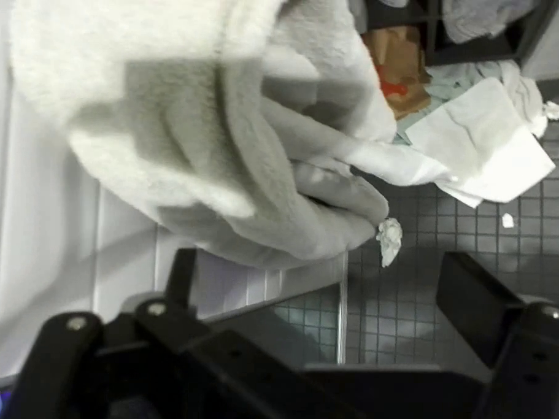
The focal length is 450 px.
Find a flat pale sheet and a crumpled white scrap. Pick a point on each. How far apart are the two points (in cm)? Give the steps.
Flat pale sheet: at (494, 141), depth ≈ 125.5 cm
Crumpled white scrap: at (389, 241), depth ≈ 143.2 cm
Gap across the image ≈ 36.9 cm
Depth gap = 143.2 - 125.5 = 17.7 cm
Straight-line distance = √(gap across the image² + depth gap²) = √(36.9² + 17.7²) = 40.9 cm
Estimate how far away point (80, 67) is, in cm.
21.4
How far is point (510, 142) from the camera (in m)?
1.245
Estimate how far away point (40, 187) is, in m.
0.251
